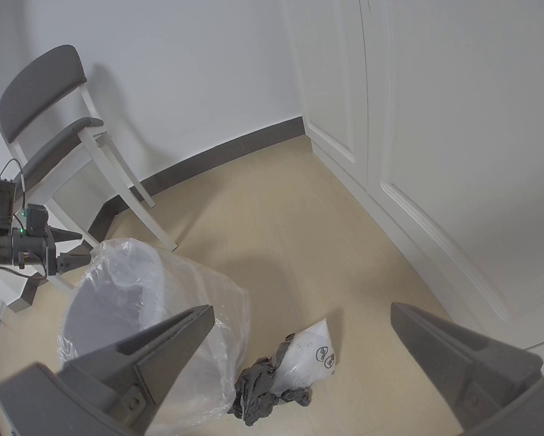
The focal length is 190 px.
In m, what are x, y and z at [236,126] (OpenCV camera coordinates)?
(-0.162, -0.397, 0.802)

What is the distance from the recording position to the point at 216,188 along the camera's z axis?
30.08 inches

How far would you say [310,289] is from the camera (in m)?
0.379

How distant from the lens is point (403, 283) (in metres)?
0.318

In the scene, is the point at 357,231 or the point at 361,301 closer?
the point at 361,301

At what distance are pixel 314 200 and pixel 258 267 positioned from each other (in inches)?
9.85

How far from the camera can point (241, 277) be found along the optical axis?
17.72 inches

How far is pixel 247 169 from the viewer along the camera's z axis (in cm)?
79.8

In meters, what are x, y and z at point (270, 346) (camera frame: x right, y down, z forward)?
(-0.009, 0.239, 0.325)

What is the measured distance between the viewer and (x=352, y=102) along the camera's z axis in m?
0.306

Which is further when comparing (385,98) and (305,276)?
(305,276)

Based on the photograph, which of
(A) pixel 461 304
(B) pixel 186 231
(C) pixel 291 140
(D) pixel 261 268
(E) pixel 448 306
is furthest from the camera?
(C) pixel 291 140

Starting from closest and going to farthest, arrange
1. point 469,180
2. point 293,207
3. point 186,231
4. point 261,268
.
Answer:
point 469,180
point 261,268
point 293,207
point 186,231

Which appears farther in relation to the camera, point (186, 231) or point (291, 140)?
point (291, 140)

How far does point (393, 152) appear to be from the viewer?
0.834 feet

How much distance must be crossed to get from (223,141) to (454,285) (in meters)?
0.917

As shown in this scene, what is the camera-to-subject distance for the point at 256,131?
83.4 cm

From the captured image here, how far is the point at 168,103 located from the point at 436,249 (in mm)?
958

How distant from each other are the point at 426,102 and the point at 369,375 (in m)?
0.402

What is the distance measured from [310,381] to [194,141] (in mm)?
904

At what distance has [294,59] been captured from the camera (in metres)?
0.470

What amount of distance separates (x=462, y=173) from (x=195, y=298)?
329 millimetres

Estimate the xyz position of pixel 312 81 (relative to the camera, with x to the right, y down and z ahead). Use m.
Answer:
(0.098, -0.358, 0.432)
